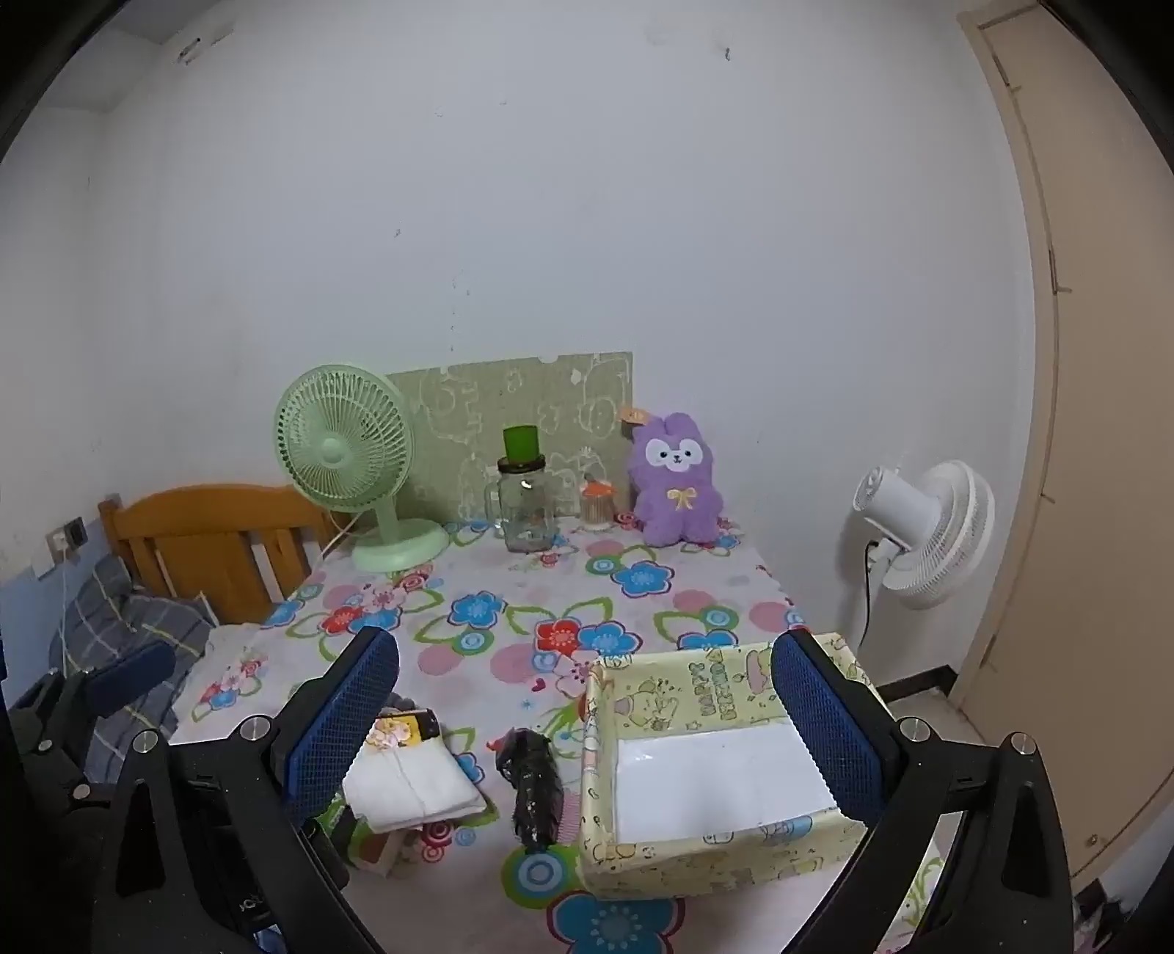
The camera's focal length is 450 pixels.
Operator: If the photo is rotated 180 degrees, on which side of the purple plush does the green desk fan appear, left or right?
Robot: right
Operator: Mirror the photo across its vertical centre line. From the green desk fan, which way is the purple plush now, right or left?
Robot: left
